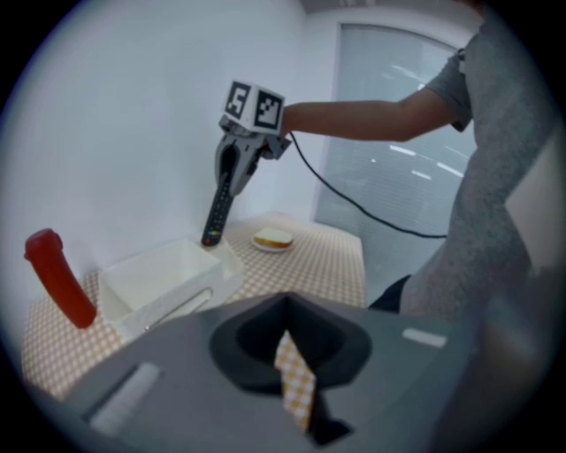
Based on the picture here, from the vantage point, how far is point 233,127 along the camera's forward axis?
18.8 centimetres

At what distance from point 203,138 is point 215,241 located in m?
0.391

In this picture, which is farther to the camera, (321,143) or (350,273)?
(321,143)

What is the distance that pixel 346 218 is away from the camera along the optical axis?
74.5cm

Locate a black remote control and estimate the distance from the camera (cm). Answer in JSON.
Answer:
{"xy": [218, 208], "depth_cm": 23.7}

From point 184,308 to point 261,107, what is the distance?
0.309 m

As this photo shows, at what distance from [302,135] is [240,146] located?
2.167 ft

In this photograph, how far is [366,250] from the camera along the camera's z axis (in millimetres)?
739

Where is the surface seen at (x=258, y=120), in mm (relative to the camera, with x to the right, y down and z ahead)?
(-37, -153, 163)

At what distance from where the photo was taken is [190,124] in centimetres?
32.1

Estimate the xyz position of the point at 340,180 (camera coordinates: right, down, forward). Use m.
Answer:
(0.317, -0.255, 0.704)

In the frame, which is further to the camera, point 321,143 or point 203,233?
point 321,143

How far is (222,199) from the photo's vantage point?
237 millimetres

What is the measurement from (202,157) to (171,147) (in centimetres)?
11.5

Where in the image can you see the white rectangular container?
(164, 284)

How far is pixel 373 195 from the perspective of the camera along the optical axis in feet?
2.122

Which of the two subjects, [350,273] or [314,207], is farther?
[314,207]

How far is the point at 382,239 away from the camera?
68.3 cm

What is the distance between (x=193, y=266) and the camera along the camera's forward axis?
0.244 meters
